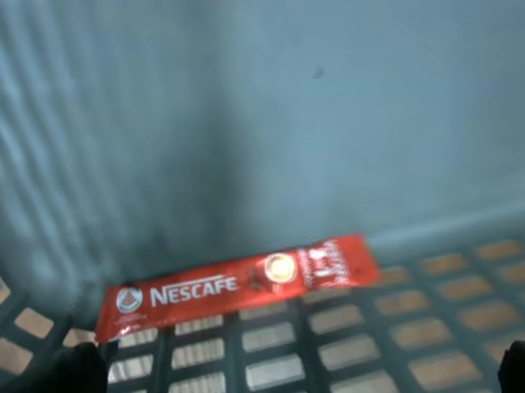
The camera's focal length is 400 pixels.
Along the gripper's forward direction, how far do the fingertips have left to the long red packet? Use inches. Answer in JSON. Answer: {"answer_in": 4.3}
What's the horizontal offset of the long red packet from the tool tip in this view? Use inches. Answer in JSON. Positive means left. Answer: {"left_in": 1.8}
